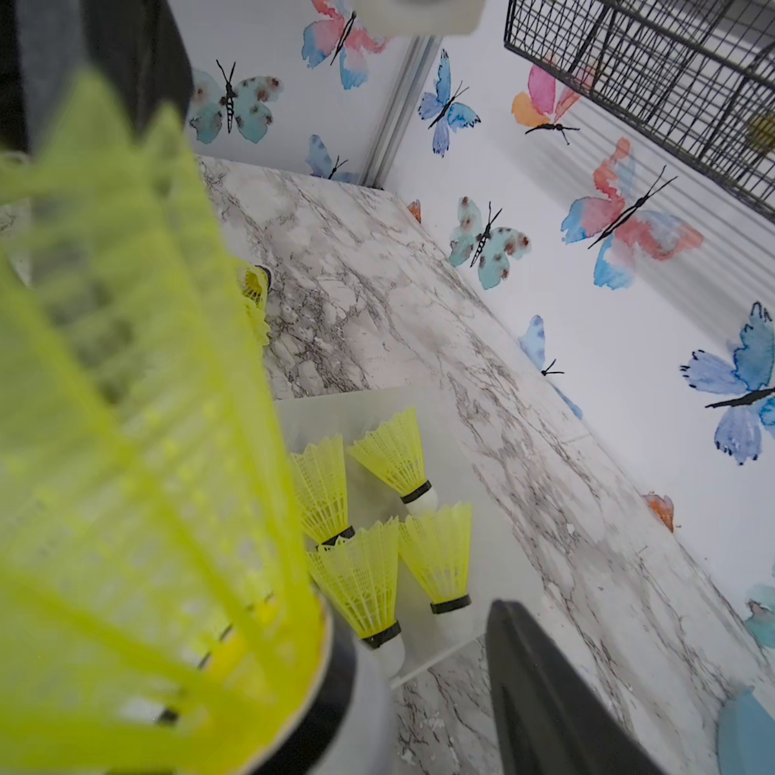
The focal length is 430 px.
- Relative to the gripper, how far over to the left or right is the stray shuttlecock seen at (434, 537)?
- Right by 3.9 centimeters.
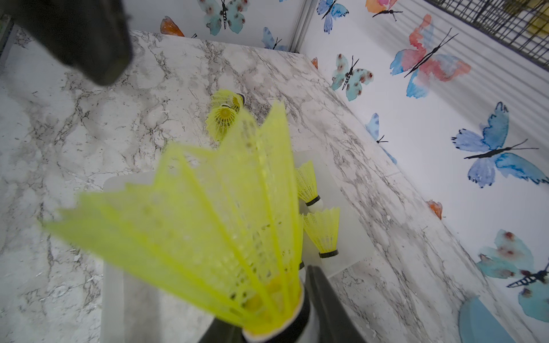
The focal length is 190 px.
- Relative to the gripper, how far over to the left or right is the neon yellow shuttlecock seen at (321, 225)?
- Right by 6.0 centimeters.
